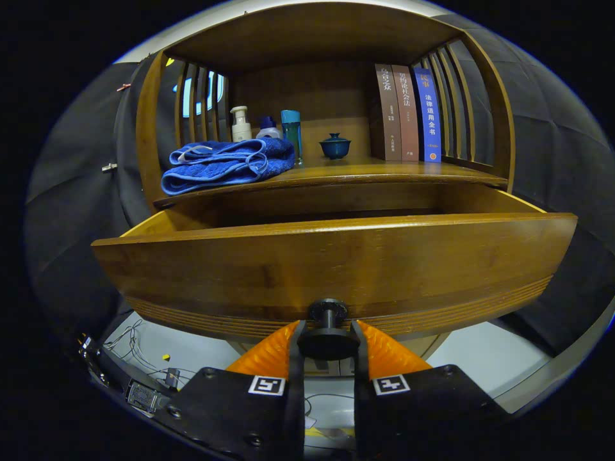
- Is the drawer at 332,269 or is the spot at pixel 435,188 the farther one from the camera?
- the spot at pixel 435,188
- Is the spot at pixel 372,242 or is the spot at pixel 255,175 the farther one from the camera?
- the spot at pixel 255,175
- Is the spot at pixel 397,176 or is the spot at pixel 260,106 the farther one from the camera?
- the spot at pixel 260,106
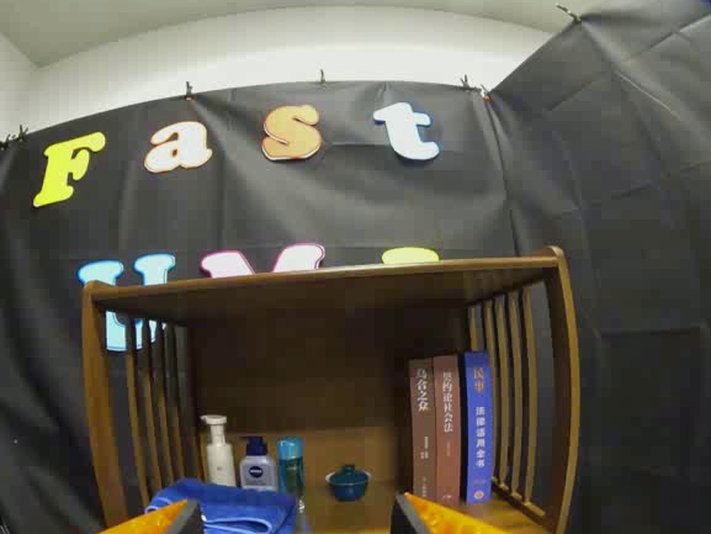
- Is the spot at pixel 202,328 or is the spot at pixel 561,269 the farther one from the camera?
- the spot at pixel 202,328
- Is the little teal lidded bowl at 349,480 or is the spot at pixel 621,234 the farther one from the camera?
- the spot at pixel 621,234
- Is the small dark-blue bottle at 259,465 or is the spot at pixel 205,82 the farther one from the camera?
- the spot at pixel 205,82
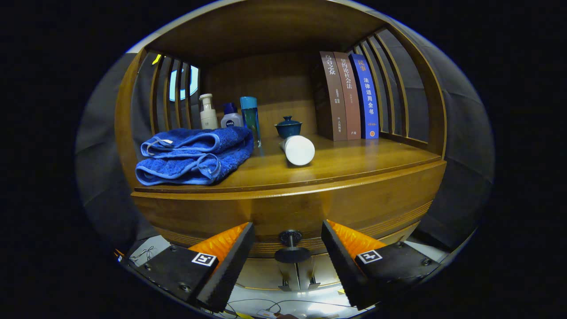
- Is the dark teal lidded ceramic cup at 289,126 or is the folded royal-blue terry towel at 195,155 the farther one from the camera?
- the dark teal lidded ceramic cup
- Is the spot at pixel 217,163 or is the spot at pixel 312,88 the farther one from the camera?
- the spot at pixel 312,88
- Is the spot at pixel 209,219 or is the spot at pixel 174,105 the farther one from the camera?
- the spot at pixel 174,105
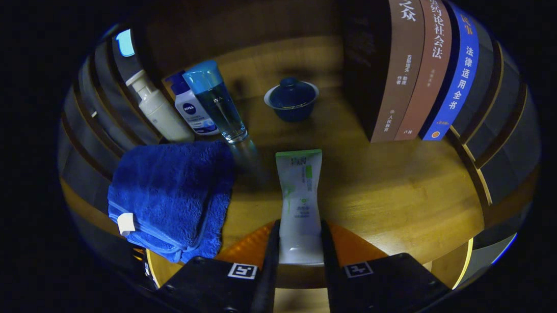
- Is the countertop at 404,199 or is the spot at pixel 249,79 the farther one from the camera?
- the spot at pixel 249,79
- Is the small blue-capped bottle at 191,105 or is the spot at pixel 215,260 the farther one from the camera?
- the small blue-capped bottle at 191,105
- Is the spot at pixel 270,122 or is the spot at pixel 434,97 the farther one from the camera?
- the spot at pixel 270,122
